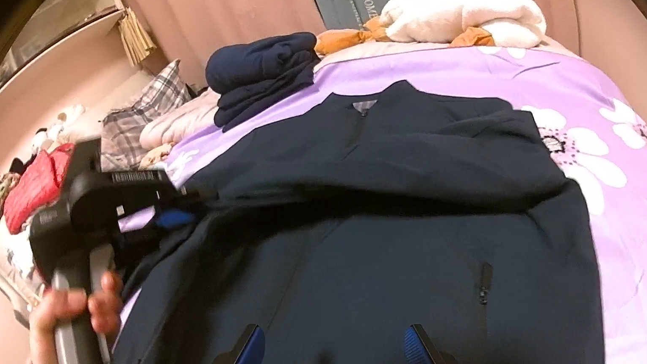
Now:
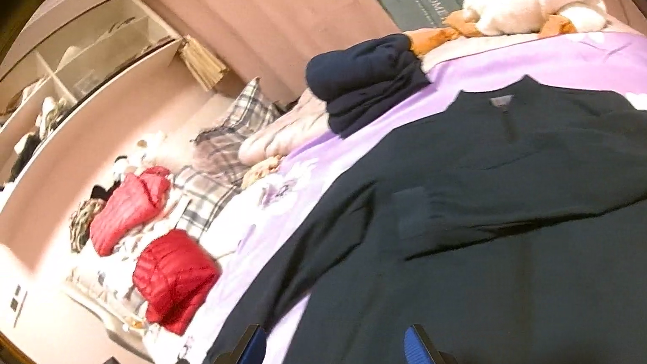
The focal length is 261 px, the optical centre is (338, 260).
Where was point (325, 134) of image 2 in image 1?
[210, 126]
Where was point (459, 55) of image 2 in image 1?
[350, 58]
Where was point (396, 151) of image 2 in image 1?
[244, 151]
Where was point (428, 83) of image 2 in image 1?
[311, 84]
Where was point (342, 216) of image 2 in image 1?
hidden
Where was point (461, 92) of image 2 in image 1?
[332, 94]
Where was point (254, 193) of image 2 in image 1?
hidden
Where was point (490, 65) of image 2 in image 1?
[379, 69]
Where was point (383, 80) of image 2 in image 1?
[269, 78]
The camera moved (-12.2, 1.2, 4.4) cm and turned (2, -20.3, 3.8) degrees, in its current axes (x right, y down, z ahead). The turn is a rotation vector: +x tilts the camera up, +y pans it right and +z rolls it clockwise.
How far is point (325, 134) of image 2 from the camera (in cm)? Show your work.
Match in image 1: (210, 126)
Lens distortion: too large to triangulate
Estimated depth ≈ 72.6 cm
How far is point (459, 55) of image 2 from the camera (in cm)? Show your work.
Match in image 1: (350, 58)
Lens distortion: too large to triangulate
Estimated depth ≈ 43.9 cm
